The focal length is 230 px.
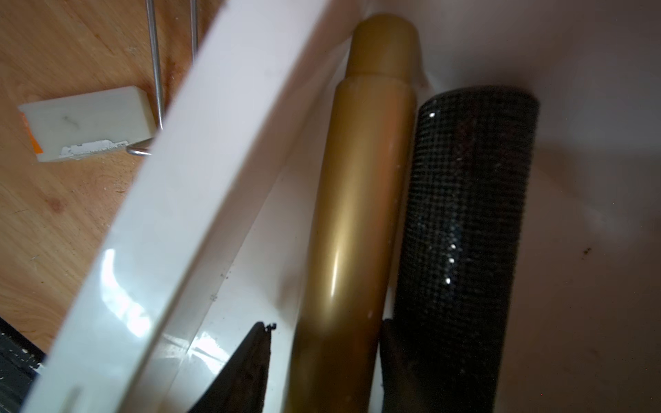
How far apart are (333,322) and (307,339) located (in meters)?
0.012

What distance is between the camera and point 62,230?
0.235 metres

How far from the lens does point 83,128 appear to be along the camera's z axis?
0.211 meters

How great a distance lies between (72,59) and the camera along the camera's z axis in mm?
217

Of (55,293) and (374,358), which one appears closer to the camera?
(374,358)

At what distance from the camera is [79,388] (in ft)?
0.147

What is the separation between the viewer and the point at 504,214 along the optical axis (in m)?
0.076

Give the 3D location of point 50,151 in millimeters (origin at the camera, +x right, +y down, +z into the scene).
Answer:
(-252, -43, 212)

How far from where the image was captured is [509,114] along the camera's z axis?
73mm

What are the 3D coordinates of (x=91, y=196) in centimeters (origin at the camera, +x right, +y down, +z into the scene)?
(-23.7, -0.6, 23.5)

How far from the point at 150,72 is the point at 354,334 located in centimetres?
28.4

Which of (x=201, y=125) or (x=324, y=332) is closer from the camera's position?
(x=201, y=125)

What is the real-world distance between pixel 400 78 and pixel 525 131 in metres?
0.043

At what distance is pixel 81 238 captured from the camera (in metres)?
0.239

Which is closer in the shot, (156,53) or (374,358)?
(374,358)

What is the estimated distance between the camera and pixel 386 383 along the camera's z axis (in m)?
0.081

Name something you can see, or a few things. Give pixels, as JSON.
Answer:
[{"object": "black mesh-covered cylinder", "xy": [465, 221]}]

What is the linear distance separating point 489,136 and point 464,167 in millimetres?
11
